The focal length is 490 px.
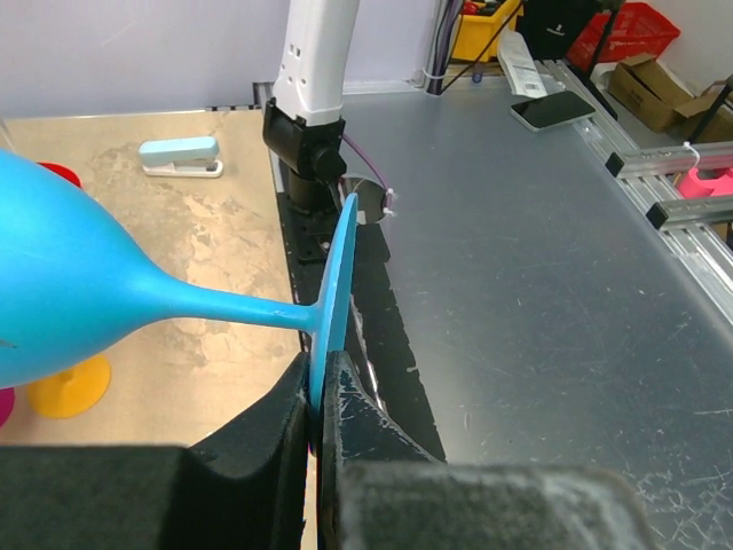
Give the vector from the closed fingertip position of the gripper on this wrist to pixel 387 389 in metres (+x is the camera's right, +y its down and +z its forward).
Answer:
(0.033, 0.088, 0.345)

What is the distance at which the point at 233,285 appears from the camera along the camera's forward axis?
562 mm

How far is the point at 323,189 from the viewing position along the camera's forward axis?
23.34 inches

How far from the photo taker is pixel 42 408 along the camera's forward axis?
0.445 metres

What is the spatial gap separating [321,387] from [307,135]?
1.430 ft

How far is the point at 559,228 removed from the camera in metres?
0.671

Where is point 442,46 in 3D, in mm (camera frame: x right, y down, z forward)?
(124, -373, 809)

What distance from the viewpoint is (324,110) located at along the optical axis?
50.5 centimetres

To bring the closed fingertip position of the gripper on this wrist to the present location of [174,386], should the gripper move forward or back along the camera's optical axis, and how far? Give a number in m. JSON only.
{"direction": "forward", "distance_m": 0.329}

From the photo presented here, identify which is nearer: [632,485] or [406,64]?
[632,485]

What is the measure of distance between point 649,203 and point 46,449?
82.0 cm

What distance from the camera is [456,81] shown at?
885mm

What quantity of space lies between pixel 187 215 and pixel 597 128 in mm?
673

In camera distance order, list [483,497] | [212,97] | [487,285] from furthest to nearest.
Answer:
[212,97], [487,285], [483,497]

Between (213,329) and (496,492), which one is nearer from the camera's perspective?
(496,492)

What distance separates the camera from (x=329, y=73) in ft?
1.588

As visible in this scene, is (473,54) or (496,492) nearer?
(496,492)

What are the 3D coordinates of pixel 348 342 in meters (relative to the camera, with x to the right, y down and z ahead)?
(-0.019, 0.071, 0.524)

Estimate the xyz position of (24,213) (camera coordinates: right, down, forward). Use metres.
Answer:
(-0.089, -0.016, 0.124)

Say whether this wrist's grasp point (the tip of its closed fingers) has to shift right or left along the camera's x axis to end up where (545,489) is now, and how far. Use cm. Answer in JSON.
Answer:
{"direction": "right", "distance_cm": 2.4}

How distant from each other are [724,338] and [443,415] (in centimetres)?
36.5

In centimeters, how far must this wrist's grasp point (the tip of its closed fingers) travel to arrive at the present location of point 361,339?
38.1

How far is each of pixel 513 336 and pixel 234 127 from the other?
50.9cm

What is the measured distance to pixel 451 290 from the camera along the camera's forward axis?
58.4 centimetres

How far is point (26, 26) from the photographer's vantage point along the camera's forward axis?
66.9cm

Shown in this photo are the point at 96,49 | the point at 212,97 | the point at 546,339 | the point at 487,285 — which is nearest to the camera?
the point at 546,339

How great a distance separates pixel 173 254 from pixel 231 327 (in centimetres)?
12.9
